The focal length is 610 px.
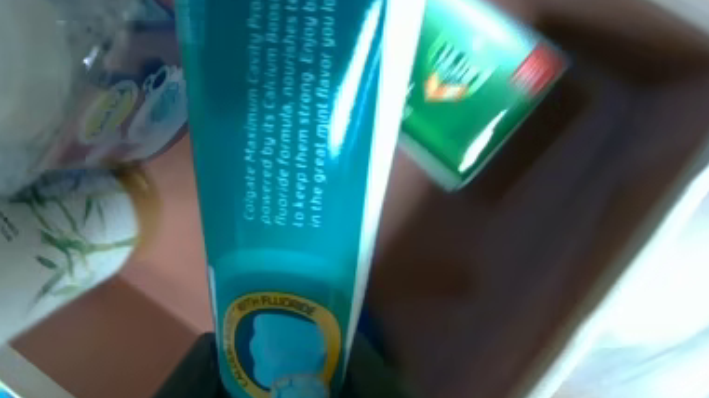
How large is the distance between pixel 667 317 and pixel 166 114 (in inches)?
7.80

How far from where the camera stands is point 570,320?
15.9cm

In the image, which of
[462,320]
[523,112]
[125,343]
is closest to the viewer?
[523,112]

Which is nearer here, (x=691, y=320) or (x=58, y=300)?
(x=58, y=300)

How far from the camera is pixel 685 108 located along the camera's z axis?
17.8 centimetres

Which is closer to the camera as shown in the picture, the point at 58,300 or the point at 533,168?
the point at 58,300

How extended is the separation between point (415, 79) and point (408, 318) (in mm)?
100

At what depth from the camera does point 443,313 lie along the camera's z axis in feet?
0.82

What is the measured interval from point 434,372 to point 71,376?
13.8cm

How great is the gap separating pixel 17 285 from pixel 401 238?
14.2 cm

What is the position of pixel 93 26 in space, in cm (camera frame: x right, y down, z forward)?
(-6.6, -4.4, 14.3)

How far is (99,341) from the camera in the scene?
22.1 cm

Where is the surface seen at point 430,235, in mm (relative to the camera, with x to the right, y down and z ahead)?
(29, 14, 246)

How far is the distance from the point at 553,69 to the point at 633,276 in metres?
0.08

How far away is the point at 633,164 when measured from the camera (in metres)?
0.19

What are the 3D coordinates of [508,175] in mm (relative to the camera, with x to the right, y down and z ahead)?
(57, -9, 238)

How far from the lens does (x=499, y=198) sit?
0.24 meters

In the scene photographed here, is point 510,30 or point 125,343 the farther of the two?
point 125,343

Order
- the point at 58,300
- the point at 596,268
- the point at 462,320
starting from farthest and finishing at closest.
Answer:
the point at 462,320 > the point at 58,300 > the point at 596,268

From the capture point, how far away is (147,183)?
0.813 ft

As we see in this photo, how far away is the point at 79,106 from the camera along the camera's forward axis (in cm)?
15.1

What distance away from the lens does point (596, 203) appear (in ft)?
0.67

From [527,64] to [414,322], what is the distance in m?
0.11
